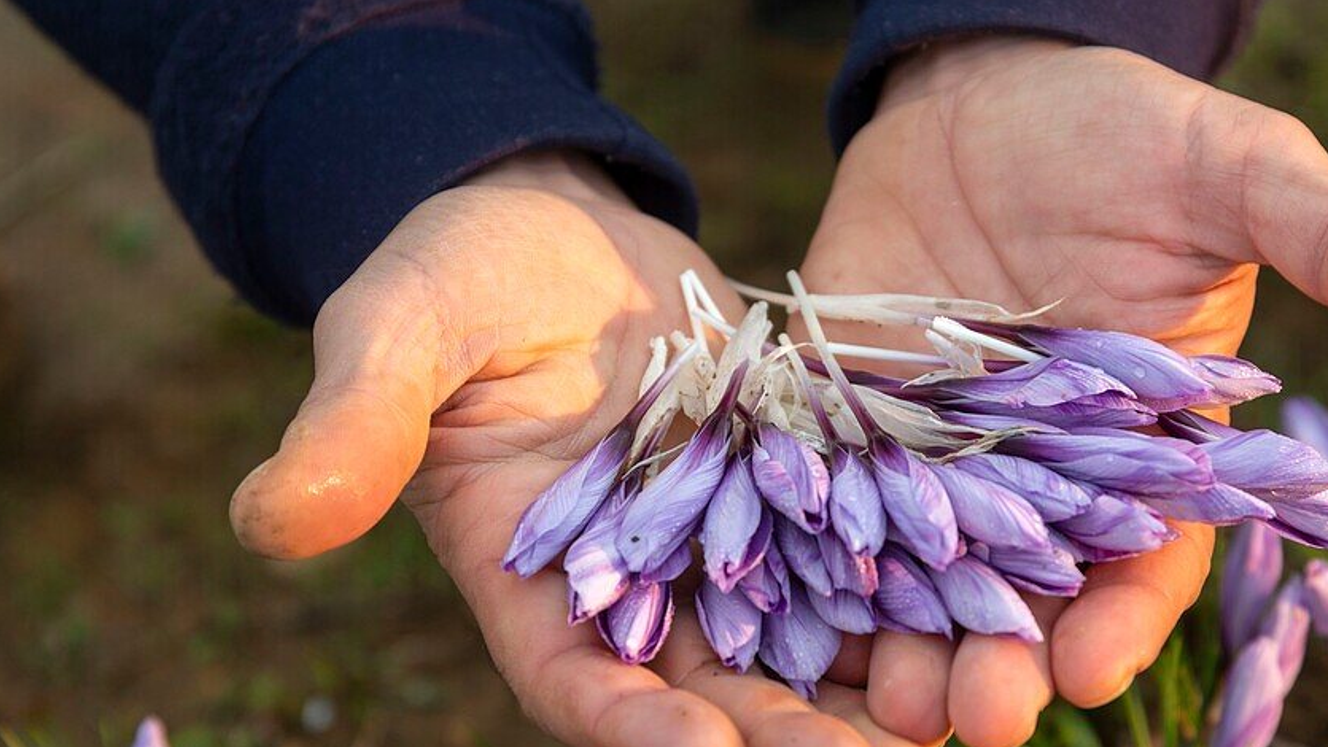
Looking at this photo, what's the depth of pixel (821, 585)? Answer: 44.7 cm
Report the point-to-point distance between the bunch of picked flowers at (905, 474) and pixel (1036, 256). Answer: 7.2 cm
Checking: how far is the bunch of picked flowers from my camera right now? Answer: 45.6 cm
depth of pixel (934, 269) Answer: 52.4 cm
